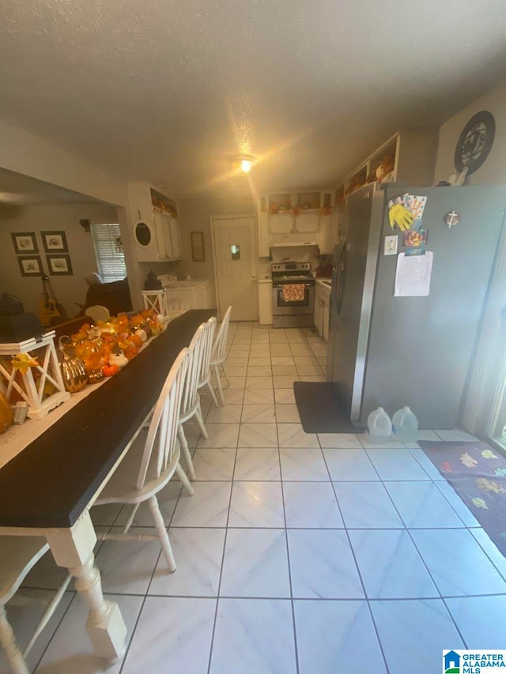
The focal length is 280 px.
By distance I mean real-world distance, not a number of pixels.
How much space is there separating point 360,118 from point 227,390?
2.56 m

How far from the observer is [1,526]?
2.35 ft

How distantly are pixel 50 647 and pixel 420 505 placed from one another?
1715 millimetres

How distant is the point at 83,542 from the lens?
2.57 ft

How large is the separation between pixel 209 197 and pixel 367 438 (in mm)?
4576

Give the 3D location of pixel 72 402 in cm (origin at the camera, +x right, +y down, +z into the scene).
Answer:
(-80, 29, 123)

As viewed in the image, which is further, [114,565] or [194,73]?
[194,73]

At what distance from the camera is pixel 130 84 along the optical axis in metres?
1.60

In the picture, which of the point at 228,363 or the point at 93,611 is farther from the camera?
the point at 228,363

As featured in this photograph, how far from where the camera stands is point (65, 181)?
2.51m

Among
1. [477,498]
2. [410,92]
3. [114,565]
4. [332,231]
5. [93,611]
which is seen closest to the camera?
[93,611]

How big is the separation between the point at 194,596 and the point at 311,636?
0.47 m

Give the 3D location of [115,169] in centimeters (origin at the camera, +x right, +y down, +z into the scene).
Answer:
(-153, -187, 310)

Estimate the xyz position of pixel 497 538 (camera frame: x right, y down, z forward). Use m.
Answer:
(1.15, 0.95, 1.31)

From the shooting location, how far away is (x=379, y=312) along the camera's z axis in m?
1.87

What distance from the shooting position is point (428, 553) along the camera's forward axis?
1.26m

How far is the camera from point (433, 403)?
80.4 inches

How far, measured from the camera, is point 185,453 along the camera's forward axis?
1620 millimetres

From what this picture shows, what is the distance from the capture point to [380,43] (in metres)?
1.36

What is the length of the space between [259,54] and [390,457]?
243 centimetres

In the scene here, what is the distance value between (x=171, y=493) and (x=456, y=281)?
219cm

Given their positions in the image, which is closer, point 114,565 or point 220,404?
point 114,565

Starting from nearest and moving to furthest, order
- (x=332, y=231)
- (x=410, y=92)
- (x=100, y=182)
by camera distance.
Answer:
(x=410, y=92)
(x=100, y=182)
(x=332, y=231)
